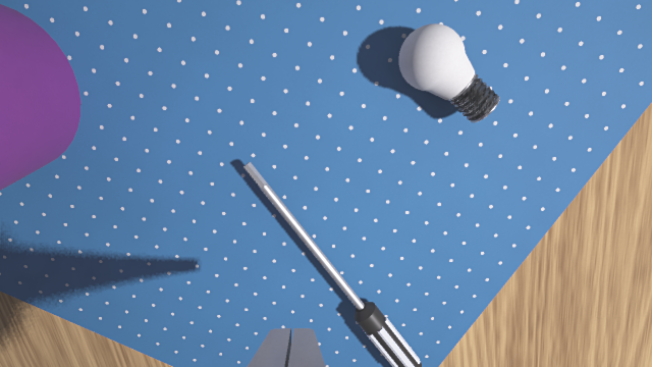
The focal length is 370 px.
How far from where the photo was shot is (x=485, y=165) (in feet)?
0.451

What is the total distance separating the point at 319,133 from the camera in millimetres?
135

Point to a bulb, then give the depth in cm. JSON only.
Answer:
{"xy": [445, 70], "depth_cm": 11.0}

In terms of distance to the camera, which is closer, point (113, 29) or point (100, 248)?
point (113, 29)

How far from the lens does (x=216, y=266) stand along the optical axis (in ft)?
0.498

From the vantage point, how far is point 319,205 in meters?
0.143

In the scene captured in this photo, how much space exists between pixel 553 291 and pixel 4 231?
0.225 metres

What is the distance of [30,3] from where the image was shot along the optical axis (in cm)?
12.4

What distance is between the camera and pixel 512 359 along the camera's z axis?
0.164 meters

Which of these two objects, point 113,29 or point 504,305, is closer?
point 113,29

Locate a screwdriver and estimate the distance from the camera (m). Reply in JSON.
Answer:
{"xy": [365, 309], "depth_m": 0.147}

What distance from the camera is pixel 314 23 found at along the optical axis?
0.407 ft

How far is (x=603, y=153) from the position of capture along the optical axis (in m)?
0.135

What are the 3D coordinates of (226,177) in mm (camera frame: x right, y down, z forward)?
(-38, -2, 140)

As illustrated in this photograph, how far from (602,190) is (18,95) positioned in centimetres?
19.5

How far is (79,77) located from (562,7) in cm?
16.6

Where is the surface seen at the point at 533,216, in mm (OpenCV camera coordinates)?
(80, 13, 143)

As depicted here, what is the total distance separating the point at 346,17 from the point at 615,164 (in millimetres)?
112

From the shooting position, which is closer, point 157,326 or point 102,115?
point 102,115
